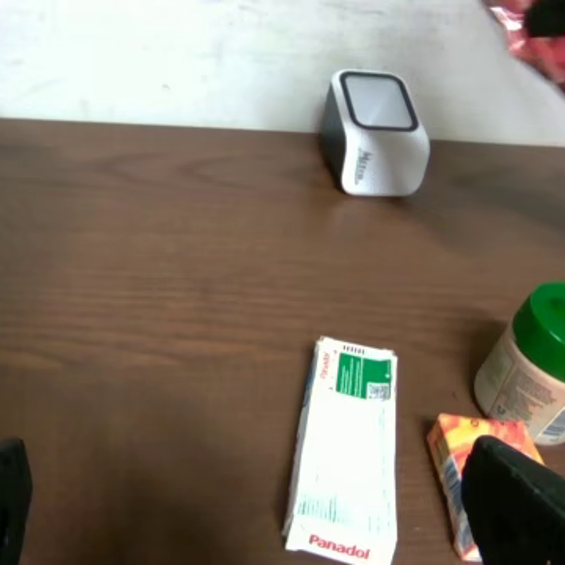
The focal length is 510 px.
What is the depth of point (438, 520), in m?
0.277
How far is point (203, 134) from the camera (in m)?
0.591
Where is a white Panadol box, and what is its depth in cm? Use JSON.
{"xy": [342, 499], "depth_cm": 25.5}
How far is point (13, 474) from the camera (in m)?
0.090
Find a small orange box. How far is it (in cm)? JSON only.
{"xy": [457, 430], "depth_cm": 28.7}
